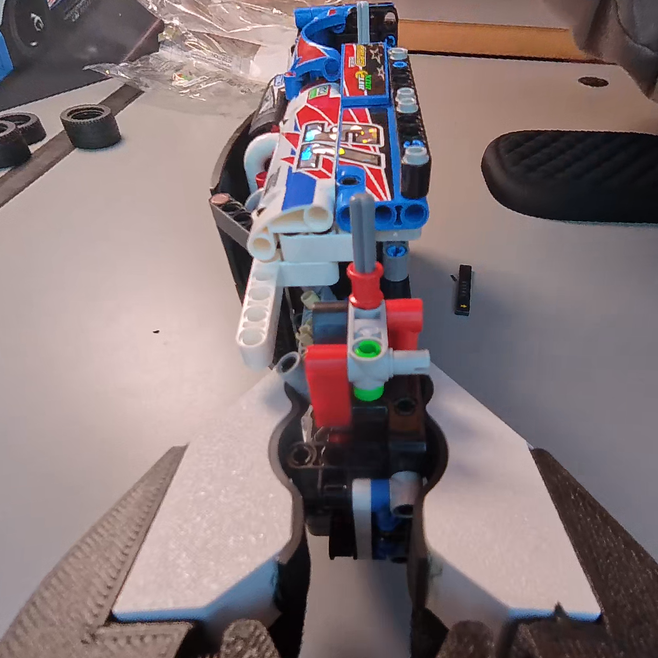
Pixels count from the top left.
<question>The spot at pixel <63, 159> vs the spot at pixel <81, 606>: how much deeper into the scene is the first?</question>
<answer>36.9cm</answer>
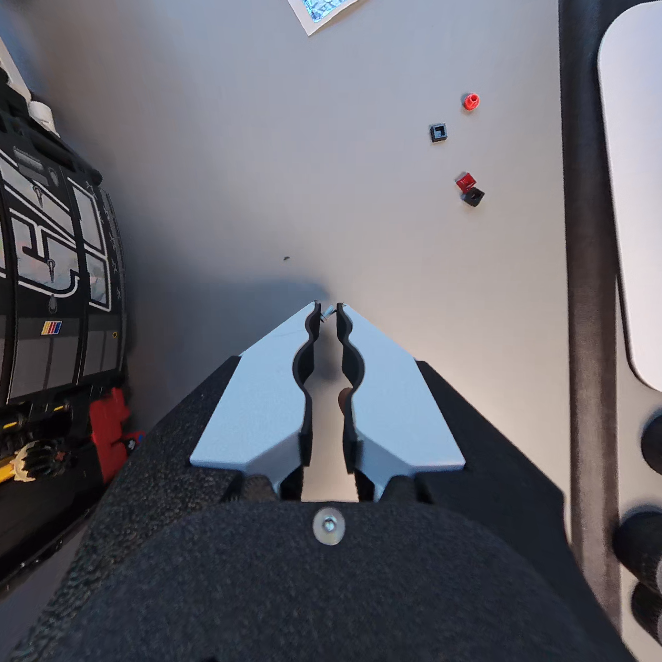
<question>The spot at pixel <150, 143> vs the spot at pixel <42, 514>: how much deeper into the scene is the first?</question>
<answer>5.8cm</answer>
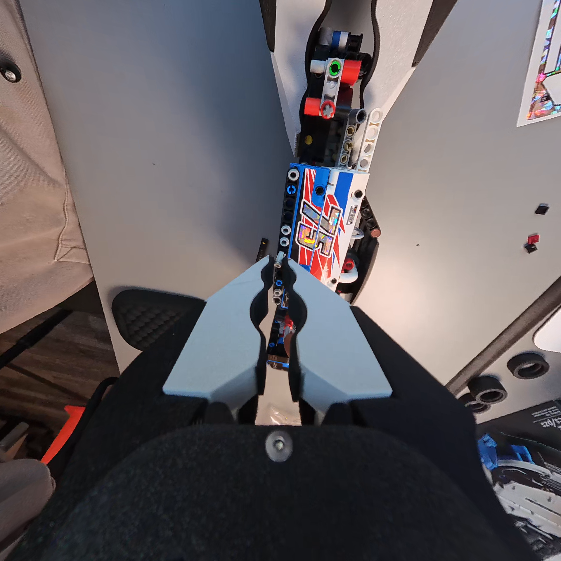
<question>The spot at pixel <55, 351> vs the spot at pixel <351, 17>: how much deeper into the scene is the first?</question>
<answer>153.5cm</answer>
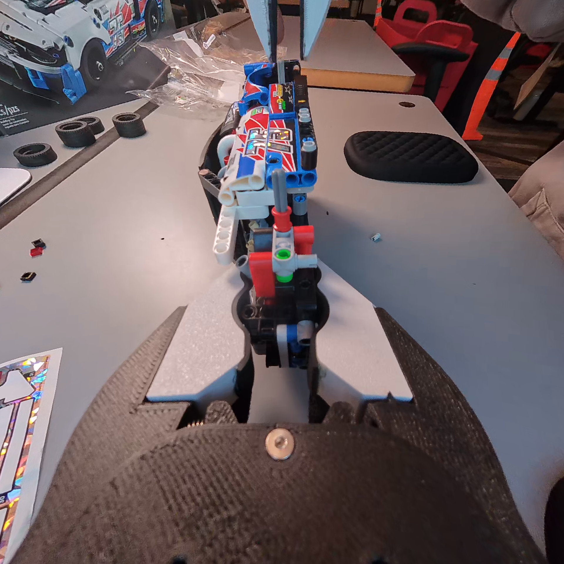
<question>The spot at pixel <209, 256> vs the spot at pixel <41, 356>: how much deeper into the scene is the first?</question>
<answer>6.6cm</answer>
